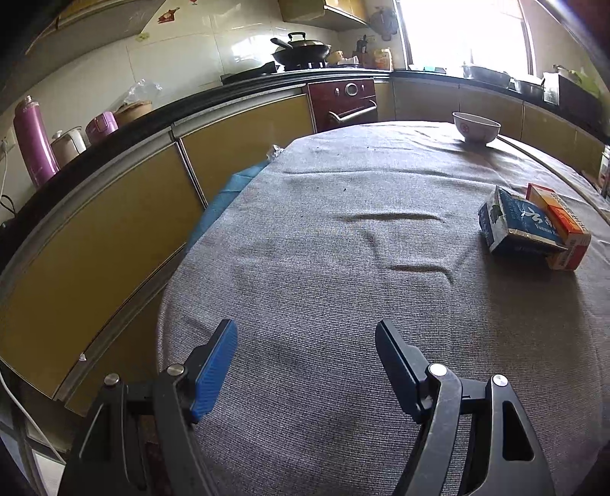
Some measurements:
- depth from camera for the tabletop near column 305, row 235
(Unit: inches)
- approximately 8.5 in
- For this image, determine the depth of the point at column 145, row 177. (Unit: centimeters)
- approximately 30.9 cm
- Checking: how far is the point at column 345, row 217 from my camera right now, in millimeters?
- approximately 225 mm
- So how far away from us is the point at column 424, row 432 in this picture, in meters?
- approximately 0.048 m
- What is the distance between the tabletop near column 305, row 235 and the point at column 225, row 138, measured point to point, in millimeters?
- approximately 343 mm
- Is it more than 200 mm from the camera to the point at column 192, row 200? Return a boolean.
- true
